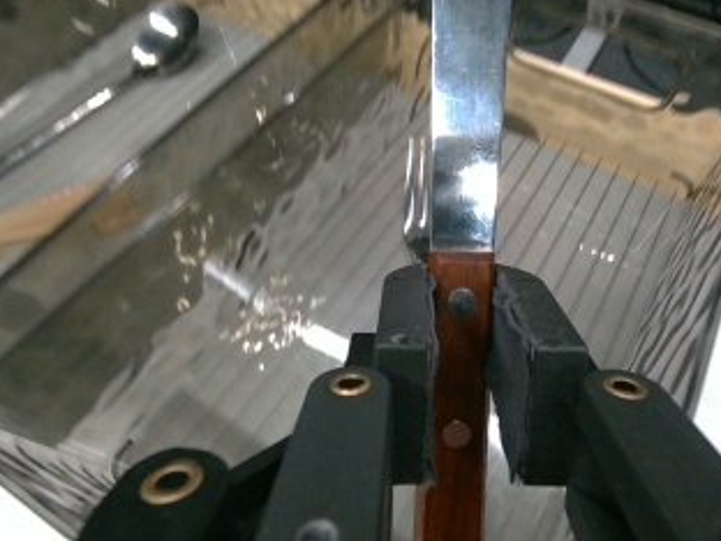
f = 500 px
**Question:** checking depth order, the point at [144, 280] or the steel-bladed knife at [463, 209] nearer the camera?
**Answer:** It looks like the steel-bladed knife at [463, 209] is nearer.

